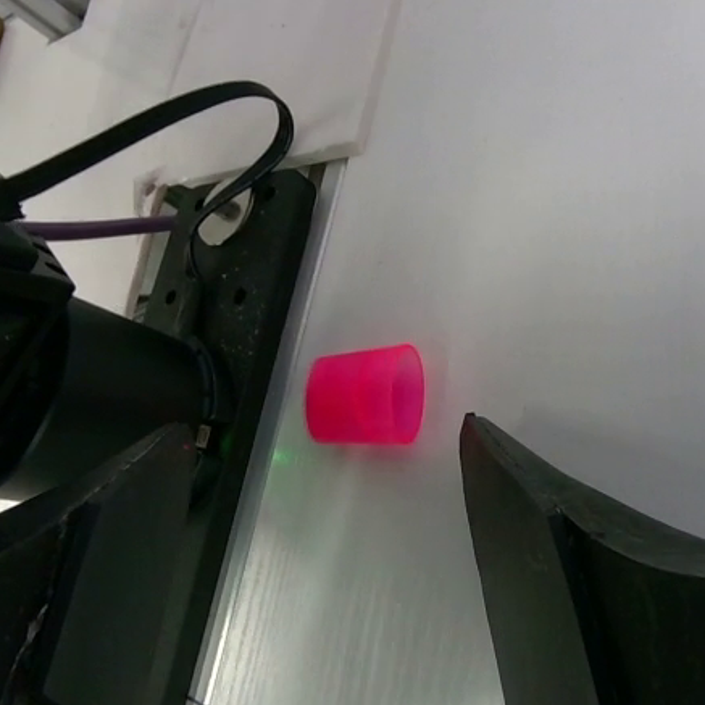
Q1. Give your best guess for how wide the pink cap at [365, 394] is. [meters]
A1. 0.032 m

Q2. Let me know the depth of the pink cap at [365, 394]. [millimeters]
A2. 167 mm

